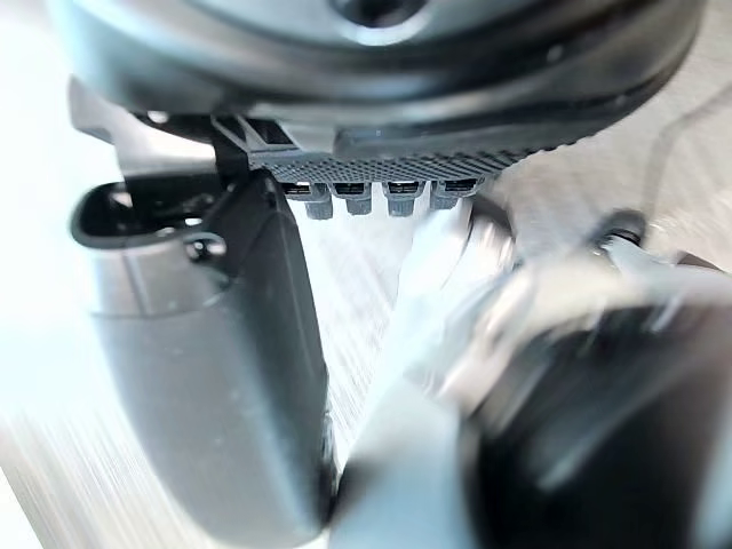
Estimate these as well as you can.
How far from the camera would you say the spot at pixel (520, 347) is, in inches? Roughly 4.5 in from the viewpoint.
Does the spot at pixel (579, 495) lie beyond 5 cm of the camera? Yes
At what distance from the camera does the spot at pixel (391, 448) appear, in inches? The spot at pixel (391, 448) sits about 3.1 in away.
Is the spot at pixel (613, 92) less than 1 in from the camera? No
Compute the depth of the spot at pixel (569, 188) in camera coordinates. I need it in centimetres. I'd estimate 55.9 cm.
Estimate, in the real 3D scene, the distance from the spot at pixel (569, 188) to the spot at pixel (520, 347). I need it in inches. approx 21.5 in
